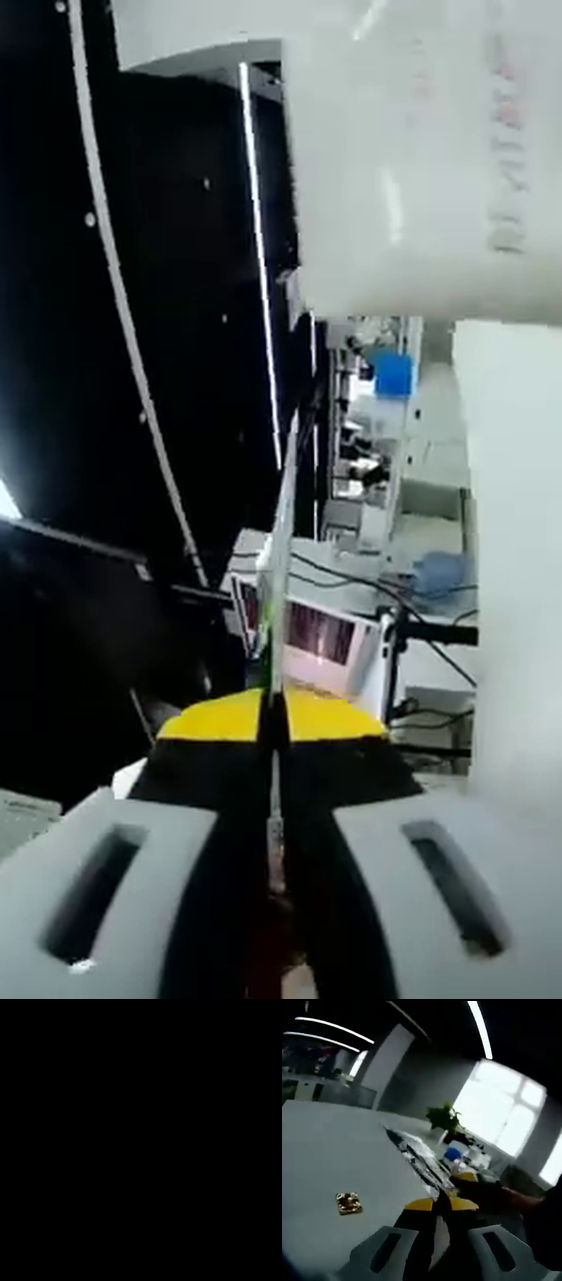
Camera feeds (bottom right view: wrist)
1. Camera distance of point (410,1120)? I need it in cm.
149.9 cm
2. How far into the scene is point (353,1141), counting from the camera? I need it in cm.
50.7 cm
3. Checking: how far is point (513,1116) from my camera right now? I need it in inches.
74.0 in
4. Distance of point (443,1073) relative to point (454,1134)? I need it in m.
1.991 m
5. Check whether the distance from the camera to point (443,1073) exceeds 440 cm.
no
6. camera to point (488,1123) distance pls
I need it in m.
2.148 m
